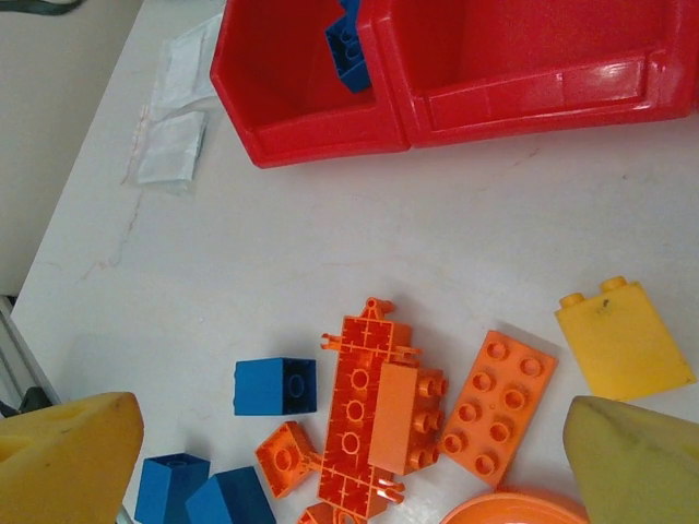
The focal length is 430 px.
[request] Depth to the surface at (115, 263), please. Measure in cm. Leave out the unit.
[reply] 43.6
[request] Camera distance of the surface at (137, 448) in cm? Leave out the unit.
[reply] 9.5
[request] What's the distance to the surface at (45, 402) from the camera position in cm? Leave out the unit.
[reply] 44.6
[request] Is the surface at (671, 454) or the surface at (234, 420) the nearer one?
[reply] surface at (671, 454)
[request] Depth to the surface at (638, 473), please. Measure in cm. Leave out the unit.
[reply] 7.2
